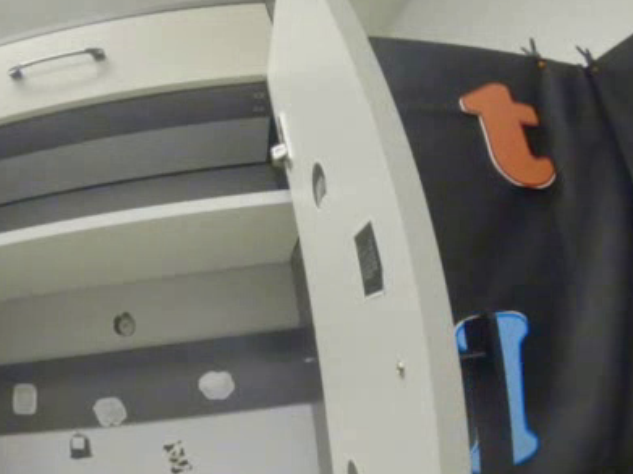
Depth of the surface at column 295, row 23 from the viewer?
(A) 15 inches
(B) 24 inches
A
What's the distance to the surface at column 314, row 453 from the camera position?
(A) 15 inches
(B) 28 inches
B
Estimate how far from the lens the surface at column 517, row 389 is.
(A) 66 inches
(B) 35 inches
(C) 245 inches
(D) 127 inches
B
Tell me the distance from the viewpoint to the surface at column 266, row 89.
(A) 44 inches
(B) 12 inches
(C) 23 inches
C
